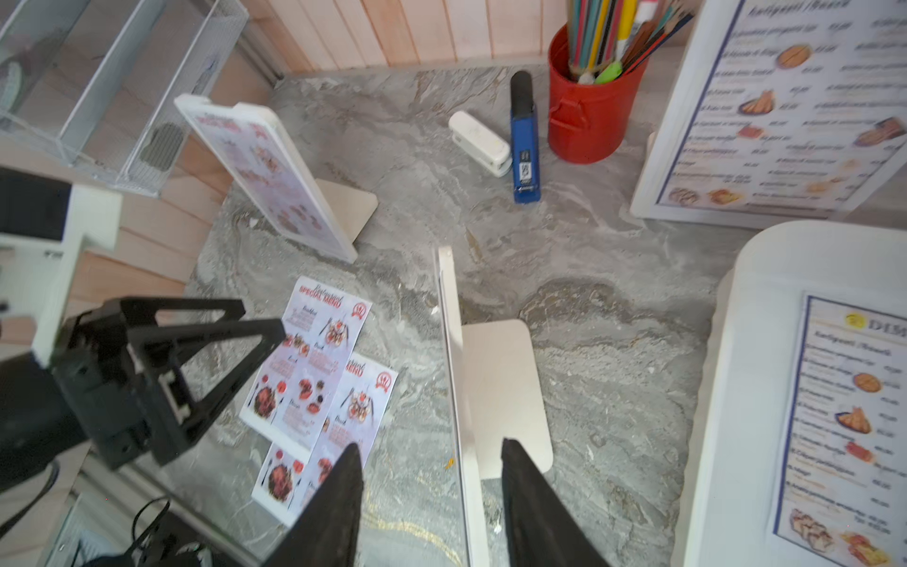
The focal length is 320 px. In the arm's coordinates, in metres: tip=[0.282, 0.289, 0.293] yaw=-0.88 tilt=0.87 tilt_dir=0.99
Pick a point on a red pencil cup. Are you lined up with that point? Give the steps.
Red pencil cup: at (587, 109)
Where the gripper would land, going straight down: (523, 422)
Error right in the image ≈ 0.099 m
Error up in the image ≈ 0.286 m
Image right, in the arm's axes = (cos(yaw), sin(yaw)) = (cos(-0.88), sin(-0.88)) = (0.637, -0.771)
Image up, in the arm's axes = (-sin(yaw), cos(yaw)) = (0.771, 0.637)
Move = error right · image right + error up · image up = 0.099 · (0.637, -0.771) + 0.286 · (0.771, 0.637) = (0.284, 0.106) m
Goal = tip + move = (0.282, 0.289) + (0.284, 0.106) = (0.566, 0.395) m
Distance to move = √(0.284² + 0.106²) = 0.303 m
Lined up (within 0.02 m)? 0.303 ≥ 0.02, so no
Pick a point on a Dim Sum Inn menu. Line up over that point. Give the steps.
Dim Sum Inn menu: at (294, 388)
Where the gripper would land, going straight down: (523, 422)
Error right in the image ≈ -0.309 m
Error up in the image ≈ 0.035 m
Image right, in the arm's axes = (cos(yaw), sin(yaw)) = (cos(-0.88), sin(-0.88)) = (0.637, -0.771)
Image up, in the arm's axes = (-sin(yaw), cos(yaw)) = (0.771, 0.637)
Move = error right · image right + error up · image up = -0.309 · (0.637, -0.771) + 0.035 · (0.771, 0.637) = (-0.170, 0.261) m
Goal = tip + move = (0.282, 0.289) + (-0.170, 0.261) = (0.112, 0.550) m
Distance to move = √((-0.170)² + 0.261²) = 0.311 m
Already lined up (within 0.02 m)? 0.311 ≥ 0.02, so no
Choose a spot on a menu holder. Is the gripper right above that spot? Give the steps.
Menu holder: at (316, 211)
Where the gripper would land, going straight down: (523, 422)
Error right in the image ≈ -0.217 m
Error up in the image ≈ 0.224 m
Image right, in the arm's axes = (cos(yaw), sin(yaw)) = (cos(-0.88), sin(-0.88)) = (0.637, -0.771)
Image up, in the arm's axes = (-sin(yaw), cos(yaw)) = (0.771, 0.637)
Move = error right · image right + error up · image up = -0.217 · (0.637, -0.771) + 0.224 · (0.771, 0.637) = (0.034, 0.310) m
Goal = tip + move = (0.282, 0.289) + (0.034, 0.310) = (0.316, 0.599) m
Distance to move = √(0.034² + 0.310²) = 0.312 m
Lined up (within 0.02 m)? 0.312 ≥ 0.02, so no
